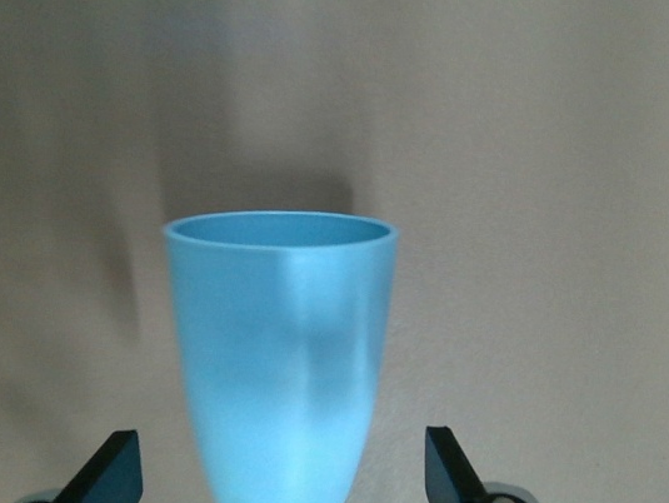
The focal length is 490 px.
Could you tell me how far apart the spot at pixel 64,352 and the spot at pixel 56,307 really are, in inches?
around 0.8 in

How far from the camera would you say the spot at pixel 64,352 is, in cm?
around 19.9 cm

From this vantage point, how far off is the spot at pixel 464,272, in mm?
around 219 mm

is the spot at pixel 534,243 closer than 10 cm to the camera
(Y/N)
N

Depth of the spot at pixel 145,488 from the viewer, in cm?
around 21.2 cm

